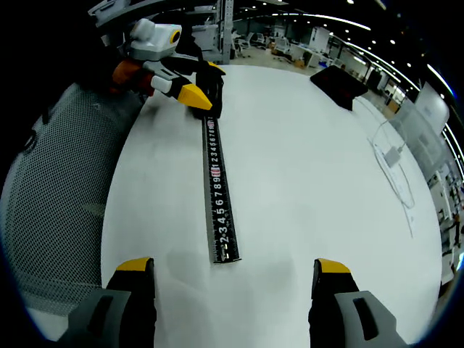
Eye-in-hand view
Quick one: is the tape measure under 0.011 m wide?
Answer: no
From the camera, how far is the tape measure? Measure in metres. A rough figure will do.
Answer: Roughly 0.16 m.
